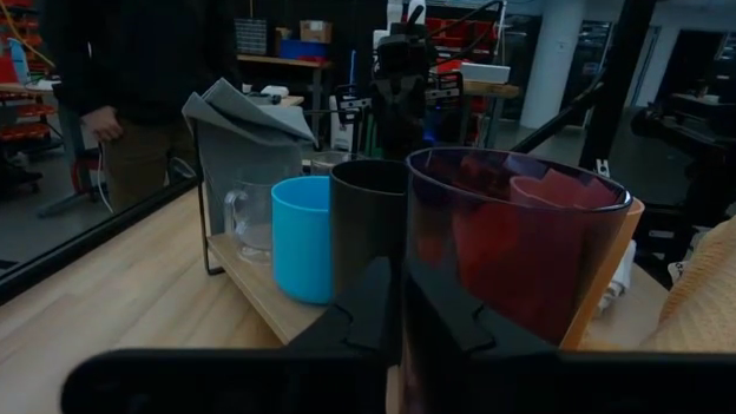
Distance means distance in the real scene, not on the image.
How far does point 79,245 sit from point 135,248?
0.056m

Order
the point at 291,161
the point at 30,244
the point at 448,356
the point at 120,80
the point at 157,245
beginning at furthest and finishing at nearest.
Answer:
1. the point at 30,244
2. the point at 120,80
3. the point at 157,245
4. the point at 291,161
5. the point at 448,356

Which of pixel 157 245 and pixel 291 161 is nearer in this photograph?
pixel 291 161

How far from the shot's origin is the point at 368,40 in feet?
16.773

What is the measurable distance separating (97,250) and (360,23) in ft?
17.160

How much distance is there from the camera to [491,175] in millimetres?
197

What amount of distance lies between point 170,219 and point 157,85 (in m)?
0.894

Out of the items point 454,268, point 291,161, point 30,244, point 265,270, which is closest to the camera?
point 454,268

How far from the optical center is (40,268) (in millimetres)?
391

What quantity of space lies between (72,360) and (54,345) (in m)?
0.030

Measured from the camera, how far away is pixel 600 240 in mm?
134

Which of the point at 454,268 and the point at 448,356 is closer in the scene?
the point at 448,356

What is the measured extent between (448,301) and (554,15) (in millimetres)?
6728

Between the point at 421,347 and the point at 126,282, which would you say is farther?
the point at 126,282

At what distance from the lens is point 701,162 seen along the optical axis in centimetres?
72.4

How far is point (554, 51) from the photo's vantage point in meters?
5.699

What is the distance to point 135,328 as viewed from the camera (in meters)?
0.337

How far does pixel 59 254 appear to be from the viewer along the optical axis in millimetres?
415

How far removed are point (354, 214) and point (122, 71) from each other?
51.40 inches

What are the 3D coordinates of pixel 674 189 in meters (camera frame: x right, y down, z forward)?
(0.652, -0.037, 0.804)

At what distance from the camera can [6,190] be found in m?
2.697

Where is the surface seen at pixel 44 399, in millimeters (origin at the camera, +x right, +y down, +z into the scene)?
(-227, 135, 263)

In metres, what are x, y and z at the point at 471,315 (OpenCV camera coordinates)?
(0.019, 0.020, 0.070)
